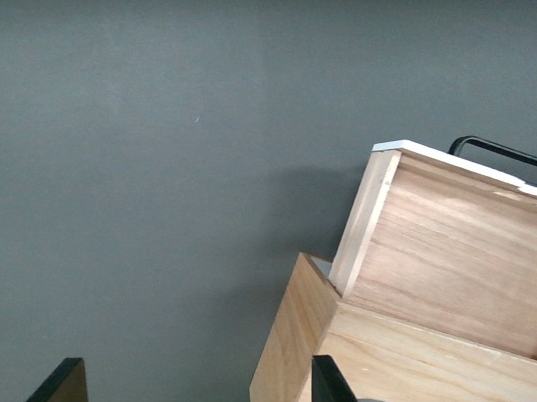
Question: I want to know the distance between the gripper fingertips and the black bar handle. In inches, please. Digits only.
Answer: 17.2

